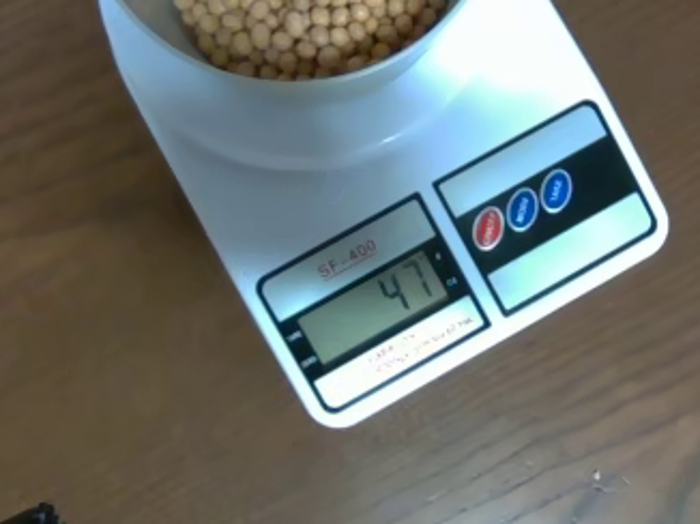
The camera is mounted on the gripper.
**Question:** Whats the length of the display
A rough figure will do. Don't use digits.
**Answer:** Five centimetres.

**Question:** the display how wide
A rough figure will do. Don't use digits.
**Answer:** Two centimetres.

